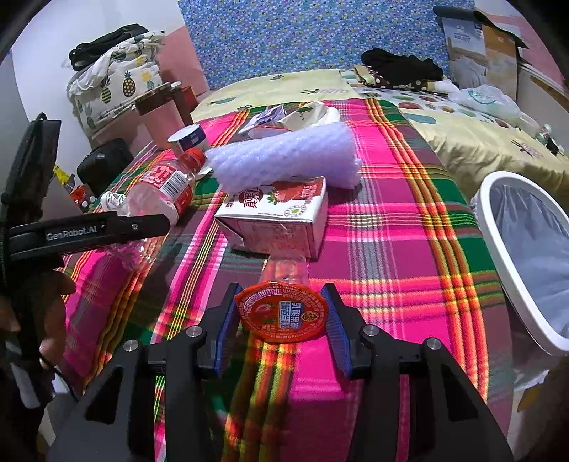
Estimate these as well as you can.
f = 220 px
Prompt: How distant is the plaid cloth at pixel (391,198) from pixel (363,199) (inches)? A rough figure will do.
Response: 1 in or so.

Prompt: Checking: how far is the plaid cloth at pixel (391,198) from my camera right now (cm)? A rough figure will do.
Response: About 18 cm from the camera.

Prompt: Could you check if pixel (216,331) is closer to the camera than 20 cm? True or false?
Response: True

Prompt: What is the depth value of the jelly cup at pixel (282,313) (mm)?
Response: 104 mm from the camera.

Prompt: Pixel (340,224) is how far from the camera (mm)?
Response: The camera is 168 mm from pixel (340,224).

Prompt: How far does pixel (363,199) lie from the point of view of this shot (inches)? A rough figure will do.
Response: Its depth is about 7 in.

